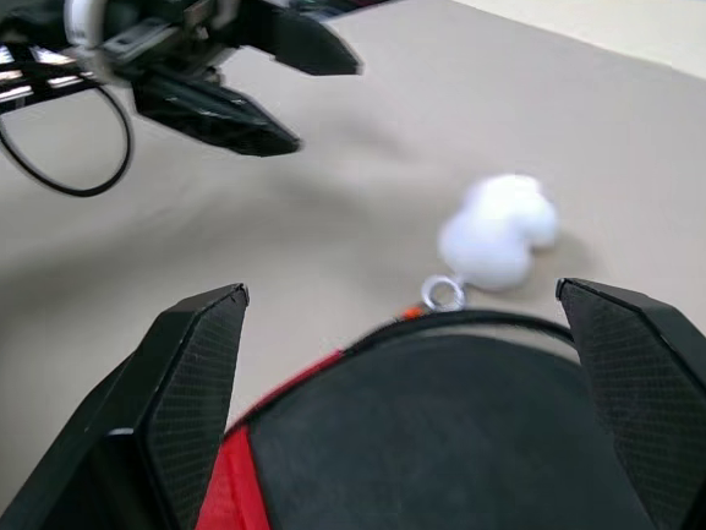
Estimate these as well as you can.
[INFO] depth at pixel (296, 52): 11 inches
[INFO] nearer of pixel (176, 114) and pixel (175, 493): pixel (175, 493)
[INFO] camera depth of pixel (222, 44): 10 inches
